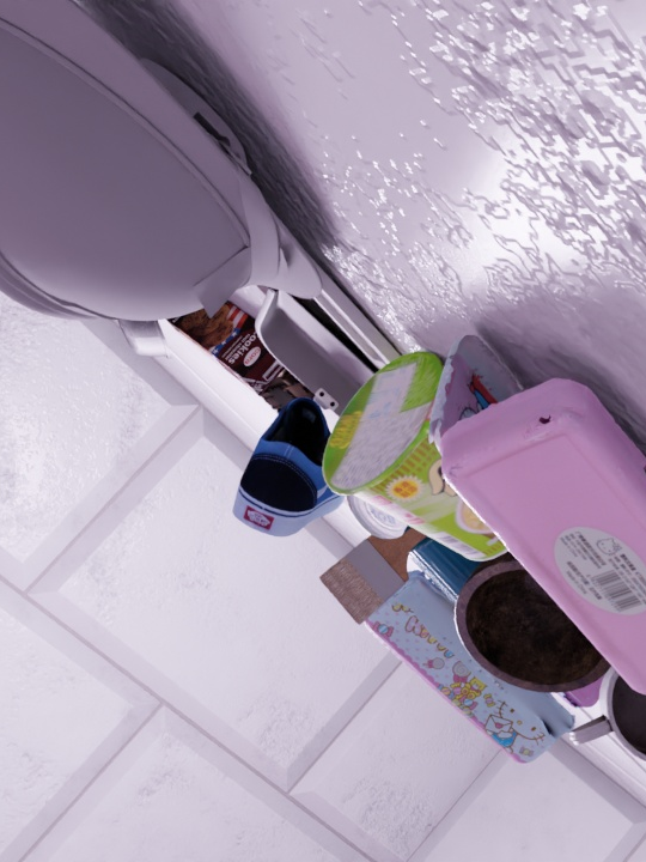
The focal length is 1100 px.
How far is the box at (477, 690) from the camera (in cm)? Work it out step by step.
Edge pixels: (392, 595), (551, 746)
True size ≈ 19.4 cm
Apparent size = √((551 - 392)² + (746 - 595)²) = 219 px
Distance = focal length · true size / apparent size = 1100 · 19.4 / 219 = 97.4 cm
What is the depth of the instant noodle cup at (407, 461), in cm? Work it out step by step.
Edge pixels: (409, 353), (478, 562)
True size ≈ 13.2 cm
Apparent size = √((478 - 409)² + (562 - 353)²) = 220 px
Distance = focal length · true size / apparent size = 1100 · 13.2 / 220 = 66.0 cm
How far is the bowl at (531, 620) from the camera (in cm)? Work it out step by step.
Edge pixels: (477, 572), (584, 690)
True size ≈ 11.9 cm
Apparent size = √((584 - 477)² + (690 - 572)²) = 159 px
Distance = focal length · true size / apparent size = 1100 · 11.9 / 159 = 82.3 cm
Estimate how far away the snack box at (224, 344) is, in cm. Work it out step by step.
Edge pixels: (194, 312), (283, 382)
True size ≈ 10.8 cm
Apparent size = √((283 - 194)² + (382 - 312)²) = 113 px
Distance = focal length · true size / apparent size = 1100 · 10.8 / 113 = 105.1 cm
